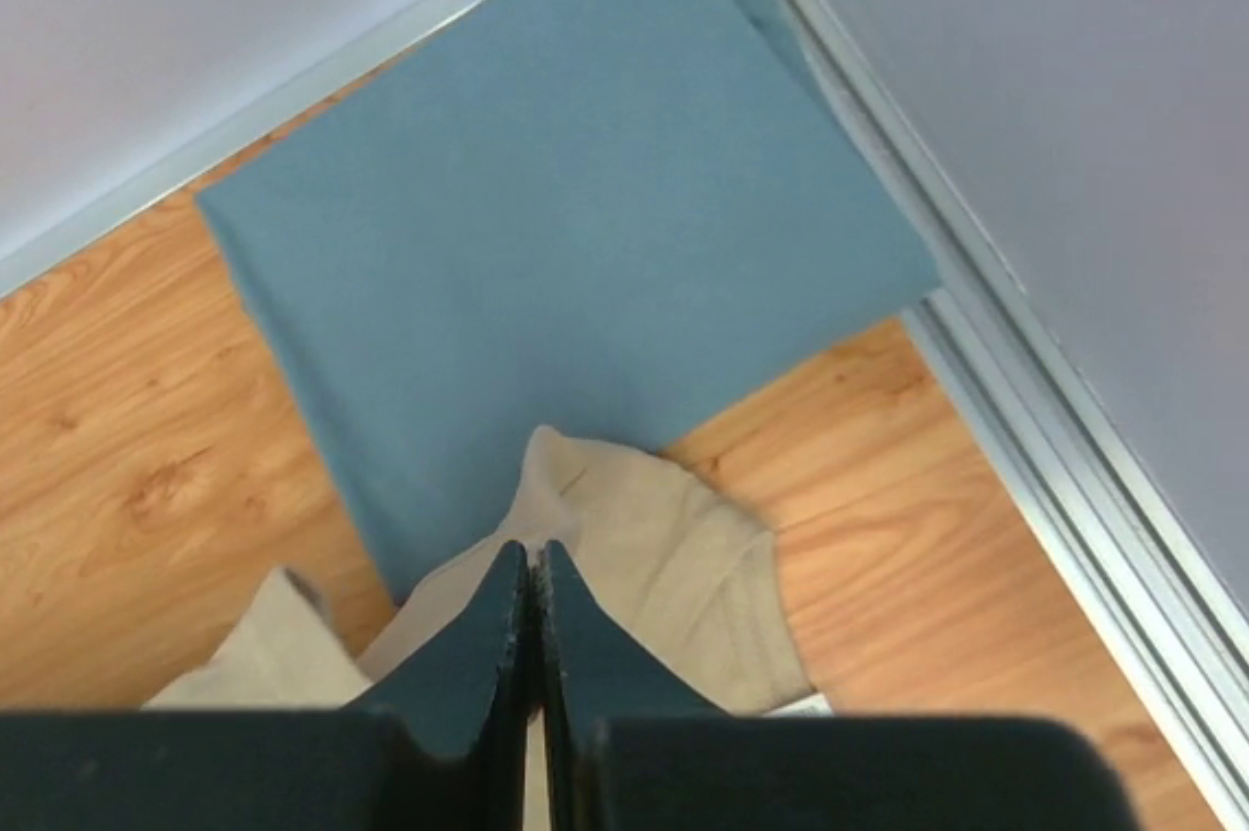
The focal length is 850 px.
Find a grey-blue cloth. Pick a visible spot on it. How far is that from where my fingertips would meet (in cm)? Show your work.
Where the fingertips would meet: at (535, 567), depth ≈ 14.9 cm
Grey-blue cloth: at (587, 219), depth ≈ 37.7 cm
Forward = object depth - fingertip depth = 37.7 - 14.9 = 22.8 cm
Right of the fingertips ≈ 2.1 cm
Down from the fingertips ≈ -12.3 cm
Distance = sqrt(forward^2 + right^2 + down^2) = sqrt(22.8^2 + 2.1^2 + (-12.3)^2) = 26.0 cm
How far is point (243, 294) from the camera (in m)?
0.408
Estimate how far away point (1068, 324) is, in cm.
37.4
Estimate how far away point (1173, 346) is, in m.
0.323
